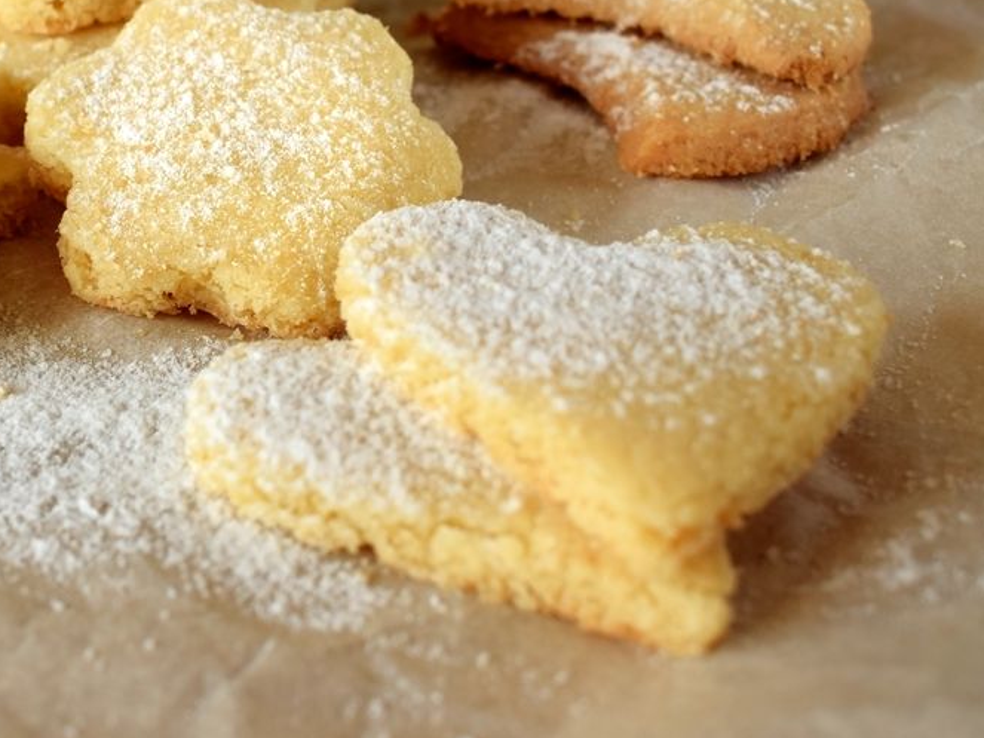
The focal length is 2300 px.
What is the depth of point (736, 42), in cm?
32.0
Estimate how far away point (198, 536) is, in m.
0.26
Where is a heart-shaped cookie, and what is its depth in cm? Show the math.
Pixel: (616, 361)
Edge pixels: (339, 296), (851, 409)
Span in pixels = √((851 - 339)² + (409 - 296)²) = 524 px
Physical span ≈ 5.8 cm
Distance = focal length × physical span / span in pixels = 2300 × 5.8 / 524 = 25.5 cm
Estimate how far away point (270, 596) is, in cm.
25.0
